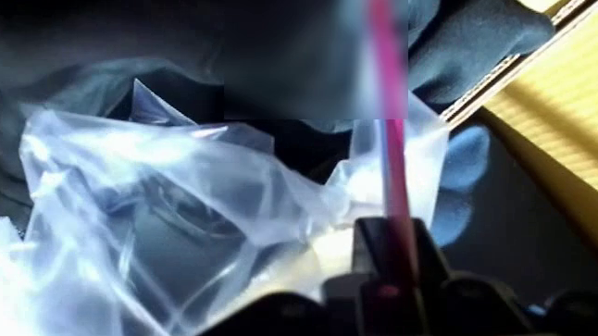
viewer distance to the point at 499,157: 47.9 centimetres.
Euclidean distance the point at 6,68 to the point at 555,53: 27.2 centimetres.
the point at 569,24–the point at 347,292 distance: 19.2 centimetres.
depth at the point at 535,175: 49.2 centimetres.
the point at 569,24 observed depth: 28.1 centimetres.
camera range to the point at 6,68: 22.9 centimetres.
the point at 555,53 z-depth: 36.5 centimetres.
